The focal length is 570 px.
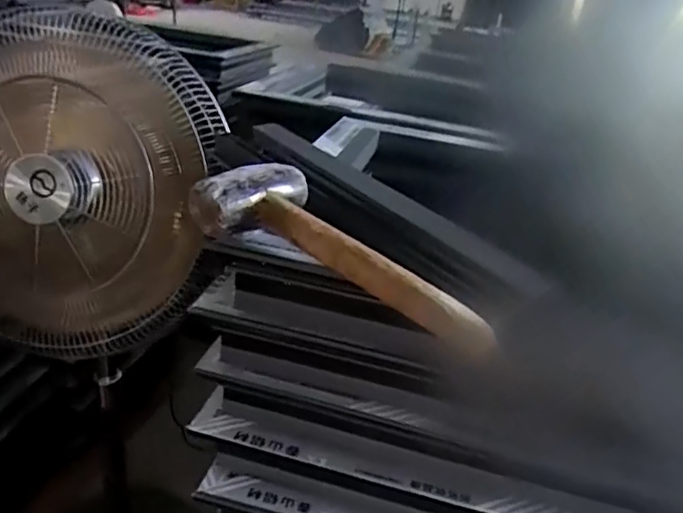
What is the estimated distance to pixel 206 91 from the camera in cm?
138.9

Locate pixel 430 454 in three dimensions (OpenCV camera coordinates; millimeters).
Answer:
(91, 203, 587)

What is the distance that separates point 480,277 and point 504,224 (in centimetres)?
71.1

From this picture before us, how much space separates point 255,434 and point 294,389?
0.08 m

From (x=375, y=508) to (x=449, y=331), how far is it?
1.068 feet

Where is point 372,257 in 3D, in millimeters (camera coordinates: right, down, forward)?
(22, 1, 414)

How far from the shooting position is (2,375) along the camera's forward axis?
1247 mm

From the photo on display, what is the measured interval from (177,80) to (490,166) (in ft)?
2.47

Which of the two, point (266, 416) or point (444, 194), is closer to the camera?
point (266, 416)

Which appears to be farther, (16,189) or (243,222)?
(16,189)

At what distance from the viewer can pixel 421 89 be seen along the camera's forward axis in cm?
149.6

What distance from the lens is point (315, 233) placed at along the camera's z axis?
44.2 centimetres

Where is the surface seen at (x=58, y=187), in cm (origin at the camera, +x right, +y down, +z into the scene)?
(-42.0, -10.2, 85.0)

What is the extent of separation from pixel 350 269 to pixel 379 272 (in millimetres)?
26

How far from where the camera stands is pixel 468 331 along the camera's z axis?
1.231ft

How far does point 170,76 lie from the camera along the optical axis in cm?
133.9

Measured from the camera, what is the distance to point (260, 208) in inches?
18.74

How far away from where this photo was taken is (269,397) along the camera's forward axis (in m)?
0.60

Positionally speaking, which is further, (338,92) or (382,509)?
(338,92)

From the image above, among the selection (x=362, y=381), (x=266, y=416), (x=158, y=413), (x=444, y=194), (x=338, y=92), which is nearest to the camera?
(x=362, y=381)

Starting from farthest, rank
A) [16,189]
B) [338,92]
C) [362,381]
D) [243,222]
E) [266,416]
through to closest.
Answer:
[338,92], [16,189], [266,416], [362,381], [243,222]

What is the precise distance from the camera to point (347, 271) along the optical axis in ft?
1.39

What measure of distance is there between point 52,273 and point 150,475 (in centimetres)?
70.0
